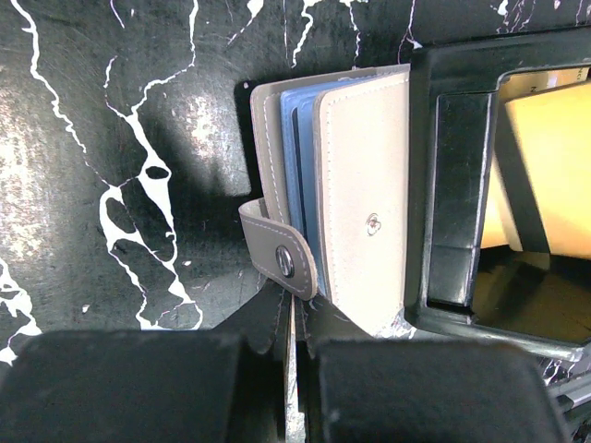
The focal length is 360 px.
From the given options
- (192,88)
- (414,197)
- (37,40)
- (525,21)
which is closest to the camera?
(37,40)

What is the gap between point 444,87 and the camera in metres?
0.119

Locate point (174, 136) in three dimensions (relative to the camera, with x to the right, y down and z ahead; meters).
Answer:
(-0.042, -0.030, 0.123)

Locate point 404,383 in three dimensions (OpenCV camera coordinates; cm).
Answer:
(0.9, 1.4, 3.1)

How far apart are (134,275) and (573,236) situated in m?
0.186

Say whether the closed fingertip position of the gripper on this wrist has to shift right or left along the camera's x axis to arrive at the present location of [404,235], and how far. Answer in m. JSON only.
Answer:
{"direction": "right", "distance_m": 0.046}

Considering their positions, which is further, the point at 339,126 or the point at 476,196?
the point at 476,196

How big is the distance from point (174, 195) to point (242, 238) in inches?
1.29

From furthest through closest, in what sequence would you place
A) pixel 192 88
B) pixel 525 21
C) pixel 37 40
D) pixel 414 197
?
pixel 525 21 → pixel 414 197 → pixel 192 88 → pixel 37 40

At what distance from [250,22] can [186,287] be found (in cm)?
10.1

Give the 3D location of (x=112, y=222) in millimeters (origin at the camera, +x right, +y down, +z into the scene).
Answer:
(-64, -1, 125)

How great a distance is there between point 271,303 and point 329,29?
101 millimetres

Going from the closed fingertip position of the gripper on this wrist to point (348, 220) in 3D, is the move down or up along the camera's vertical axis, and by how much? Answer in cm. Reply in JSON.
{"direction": "up", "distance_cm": 2.1}

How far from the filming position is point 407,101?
12.6cm

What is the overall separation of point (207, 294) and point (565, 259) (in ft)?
0.545

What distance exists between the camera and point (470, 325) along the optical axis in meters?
0.152

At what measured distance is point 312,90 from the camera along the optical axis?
0.388ft

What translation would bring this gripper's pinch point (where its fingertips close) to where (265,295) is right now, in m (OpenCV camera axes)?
(-0.007, 0.001, -0.045)

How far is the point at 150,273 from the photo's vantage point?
0.137 metres

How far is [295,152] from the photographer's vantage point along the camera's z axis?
11.7cm

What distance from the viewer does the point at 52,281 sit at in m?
0.123

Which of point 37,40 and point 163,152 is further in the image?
point 163,152

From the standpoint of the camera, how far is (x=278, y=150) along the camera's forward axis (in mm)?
123

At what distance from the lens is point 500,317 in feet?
0.493

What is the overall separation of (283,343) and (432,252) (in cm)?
9.6

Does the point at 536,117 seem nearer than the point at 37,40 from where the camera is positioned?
No

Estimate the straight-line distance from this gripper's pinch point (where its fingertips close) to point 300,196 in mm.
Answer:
39
